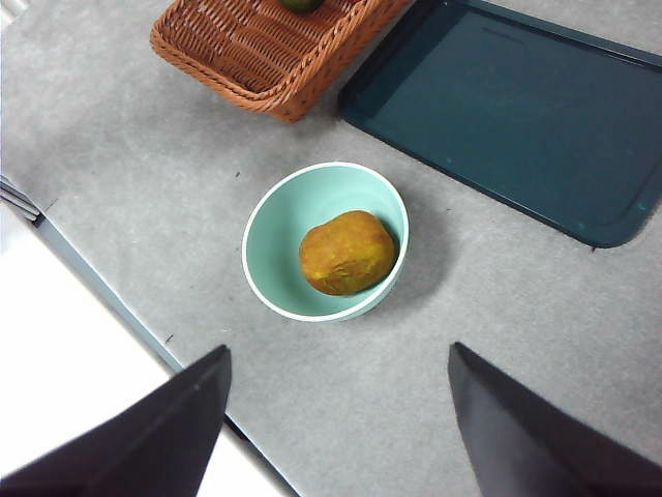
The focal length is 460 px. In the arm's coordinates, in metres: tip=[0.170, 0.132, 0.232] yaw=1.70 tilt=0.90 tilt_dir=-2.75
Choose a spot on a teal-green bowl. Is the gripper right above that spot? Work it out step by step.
Teal-green bowl: at (280, 222)
Spot straight below the gripper: (437, 439)
Gap right in the picture ≈ -0.104 m
Gap up in the picture ≈ 0.157 m
Picture right, in the arm's axes = (cos(yaw), sin(yaw)) = (cos(1.70), sin(1.70)) = (-0.129, 0.992)
Picture up, in the arm's axes = (-sin(yaw), cos(yaw)) = (-0.992, -0.129)
Move = gap right × picture right + gap up × picture up = -0.104 × (-0.129, 0.992) + 0.157 × (-0.992, -0.129) = (-0.142, -0.123) m
Target = tip + move = (0.170, 0.132) + (-0.142, -0.123) = (0.028, 0.009) m
Length of the move = √((-0.142)² + (-0.123)²) = 0.188 m
Lined up (within 0.02 m)? 0.188 ≥ 0.02, so no
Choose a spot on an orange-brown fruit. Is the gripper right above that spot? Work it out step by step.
Orange-brown fruit: at (349, 254)
Spot straight below the gripper: (437, 439)
Gap right in the picture ≈ -0.045 m
Gap up in the picture ≈ 0.115 m
Picture right, in the arm's axes = (cos(yaw), sin(yaw)) = (cos(1.70), sin(1.70)) = (-0.129, 0.992)
Picture up, in the arm's axes = (-sin(yaw), cos(yaw)) = (-0.992, -0.129)
Move = gap right × picture right + gap up × picture up = -0.045 × (-0.129, 0.992) + 0.115 × (-0.992, -0.129) = (-0.108, -0.059) m
Target = tip + move = (0.170, 0.132) + (-0.108, -0.059) = (0.062, 0.073) m
Length of the move = √((-0.108)² + (-0.059)²) = 0.123 m
Lined up (within 0.02 m)? 0.123 ≥ 0.02, so no
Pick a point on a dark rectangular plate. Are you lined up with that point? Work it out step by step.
Dark rectangular plate: at (507, 115)
Spot straight below the gripper: (437, 439)
Gap right in the picture ≈ 0.079 m
Gap up in the picture ≈ 0.240 m
Picture right, in the arm's axes = (cos(yaw), sin(yaw)) = (cos(1.70), sin(1.70)) = (-0.129, 0.992)
Picture up, in the arm's axes = (-sin(yaw), cos(yaw)) = (-0.992, -0.129)
Move = gap right × picture right + gap up × picture up = 0.079 × (-0.129, 0.992) + 0.240 × (-0.992, -0.129) = (-0.248, 0.047) m
Target = tip + move = (0.170, 0.132) + (-0.248, 0.047) = (-0.078, 0.179) m
Length of the move = √((-0.248)² + 0.047²) = 0.252 m
Lined up (within 0.02 m)? 0.252 ≥ 0.02, so no
